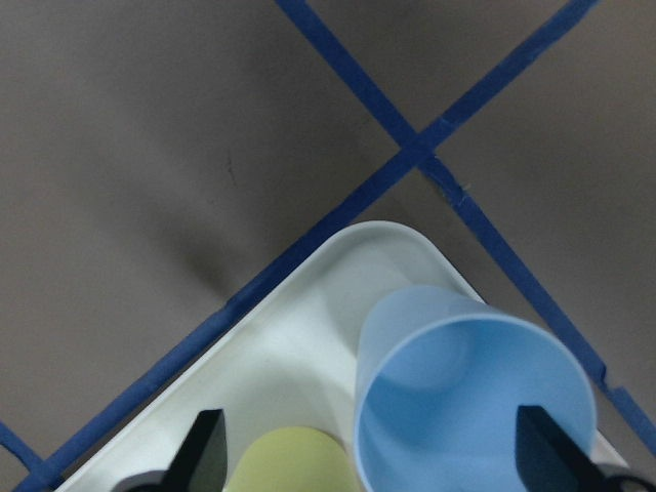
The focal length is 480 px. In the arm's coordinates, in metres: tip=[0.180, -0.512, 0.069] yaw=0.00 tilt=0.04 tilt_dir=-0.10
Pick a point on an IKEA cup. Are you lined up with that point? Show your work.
IKEA cup: pixel (449, 366)
Where the gripper would land: (367, 418)
Gap right in the picture ≈ 0.046 m
Gap up in the picture ≈ -0.008 m, ignoring height (the point only appears above the landing spot because of the viewpoint)
Picture right, in the arm's axes = (cos(yaw), sin(yaw)) = (cos(0.00), sin(0.00)) = (1.000, 0.000)
Picture up, in the arm's axes = (-sin(yaw), cos(yaw)) = (0.000, 1.000)
Move = gap right * picture right + gap up * picture up = 0.046 * (1.000, 0.000) + (-0.008) * (0.000, 1.000) = (0.046, -0.008) m
Goal = tip + move = (0.180, -0.512) + (0.046, -0.008) = (0.226, -0.520) m
Distance to move = sqrt(0.046^2 + (-0.008)^2) = 0.047 m
Lined up (within 0.02 m)? 0.047 >= 0.02, so no
